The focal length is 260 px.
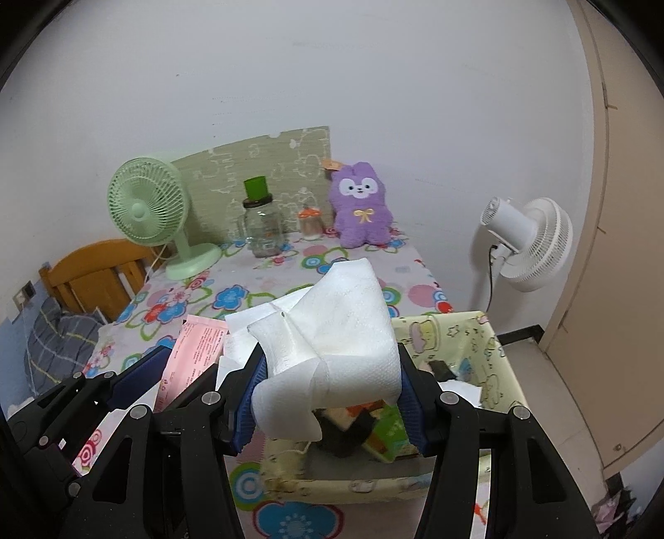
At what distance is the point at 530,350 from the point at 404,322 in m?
1.312

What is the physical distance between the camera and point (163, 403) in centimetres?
11.6

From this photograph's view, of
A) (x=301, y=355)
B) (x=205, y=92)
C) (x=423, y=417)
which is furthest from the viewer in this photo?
(x=205, y=92)

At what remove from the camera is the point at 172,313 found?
1.478ft

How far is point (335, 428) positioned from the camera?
0.194m

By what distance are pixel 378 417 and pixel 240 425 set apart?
0.482 feet

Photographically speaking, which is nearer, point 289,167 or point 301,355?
point 301,355

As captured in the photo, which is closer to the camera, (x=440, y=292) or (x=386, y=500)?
(x=386, y=500)

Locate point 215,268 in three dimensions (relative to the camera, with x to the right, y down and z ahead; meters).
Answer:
(-0.282, -0.039, 0.586)

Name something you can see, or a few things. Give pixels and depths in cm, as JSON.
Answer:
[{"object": "pale yellow fabric bin", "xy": [469, 332], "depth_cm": 22.9}, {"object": "white standing fan", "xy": [527, 245], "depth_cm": 52.8}]

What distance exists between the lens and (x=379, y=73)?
18.58 inches

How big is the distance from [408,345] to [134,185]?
1.877ft

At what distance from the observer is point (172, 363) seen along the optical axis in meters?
0.129

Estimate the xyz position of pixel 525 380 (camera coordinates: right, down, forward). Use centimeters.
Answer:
(93.7, 46.2, 89.8)

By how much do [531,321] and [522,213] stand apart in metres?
0.771

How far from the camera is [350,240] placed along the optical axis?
0.568 meters

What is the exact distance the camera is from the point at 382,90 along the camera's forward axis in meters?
0.500

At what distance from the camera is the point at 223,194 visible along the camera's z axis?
0.639 metres
